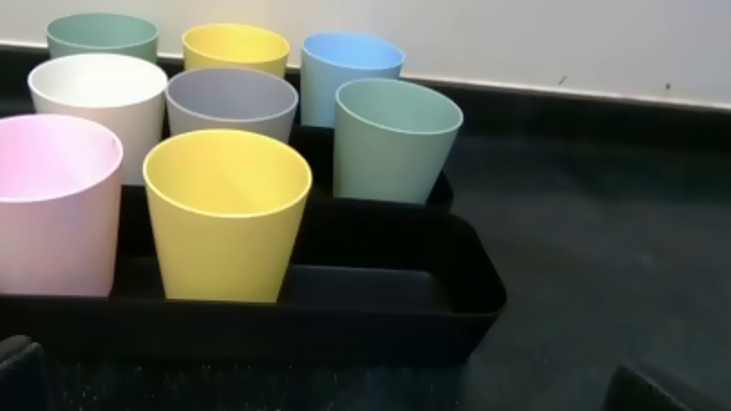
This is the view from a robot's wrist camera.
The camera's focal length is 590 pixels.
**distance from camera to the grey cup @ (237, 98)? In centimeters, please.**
36.3

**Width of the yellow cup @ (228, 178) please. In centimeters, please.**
6.3

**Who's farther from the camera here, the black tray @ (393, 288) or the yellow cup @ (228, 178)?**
black tray

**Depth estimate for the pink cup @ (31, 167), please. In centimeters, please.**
28.1

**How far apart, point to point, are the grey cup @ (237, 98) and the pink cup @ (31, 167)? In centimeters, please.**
13.2

